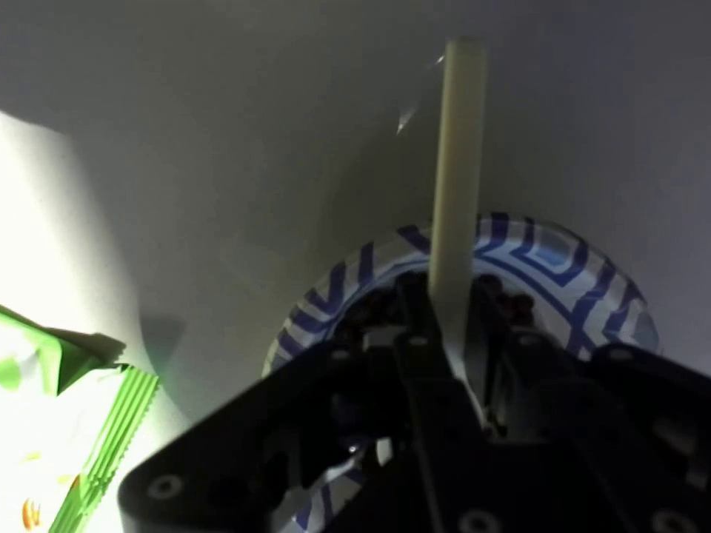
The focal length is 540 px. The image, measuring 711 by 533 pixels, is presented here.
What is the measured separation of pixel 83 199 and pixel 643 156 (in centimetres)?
21.4

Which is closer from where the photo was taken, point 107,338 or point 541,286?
point 541,286

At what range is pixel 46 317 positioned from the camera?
20.6 centimetres

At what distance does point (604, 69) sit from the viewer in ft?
0.672

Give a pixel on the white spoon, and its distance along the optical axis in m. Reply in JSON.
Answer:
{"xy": [458, 162], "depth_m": 0.150}

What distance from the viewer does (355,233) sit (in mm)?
212

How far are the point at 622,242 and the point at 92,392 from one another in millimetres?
222

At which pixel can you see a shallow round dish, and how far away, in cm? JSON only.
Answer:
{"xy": [594, 292], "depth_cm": 18.3}

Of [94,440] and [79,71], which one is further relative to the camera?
[94,440]

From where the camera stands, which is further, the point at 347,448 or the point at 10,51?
the point at 10,51

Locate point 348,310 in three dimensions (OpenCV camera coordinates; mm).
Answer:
(-2, 15, 184)

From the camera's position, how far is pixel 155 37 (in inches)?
7.21

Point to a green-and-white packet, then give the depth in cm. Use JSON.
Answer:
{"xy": [12, 393], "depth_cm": 20.6}

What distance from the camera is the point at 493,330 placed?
0.139 m

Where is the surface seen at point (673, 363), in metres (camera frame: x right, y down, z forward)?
(0.070, 0.021, 0.121)

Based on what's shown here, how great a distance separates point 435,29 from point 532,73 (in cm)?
4.0

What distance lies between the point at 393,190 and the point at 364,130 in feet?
0.082

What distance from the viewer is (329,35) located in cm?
19.0

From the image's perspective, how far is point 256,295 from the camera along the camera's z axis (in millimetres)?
214

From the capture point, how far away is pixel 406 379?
11.0 centimetres
